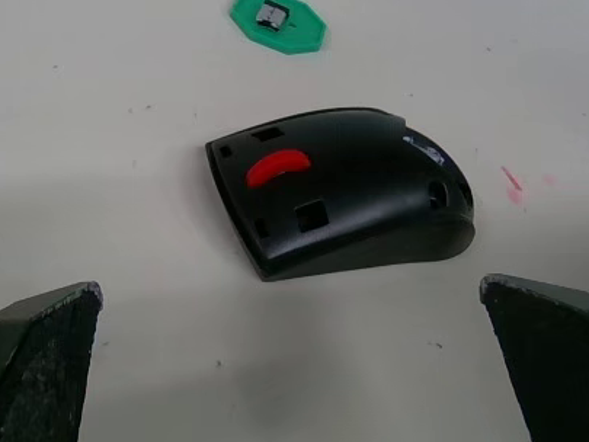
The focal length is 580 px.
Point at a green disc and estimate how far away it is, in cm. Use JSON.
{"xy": [272, 19], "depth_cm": 26.1}
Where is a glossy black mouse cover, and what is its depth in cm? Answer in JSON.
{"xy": [327, 191], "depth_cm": 17.9}
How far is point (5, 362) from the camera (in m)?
0.066
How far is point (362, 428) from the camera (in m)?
0.154
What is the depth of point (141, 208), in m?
0.182
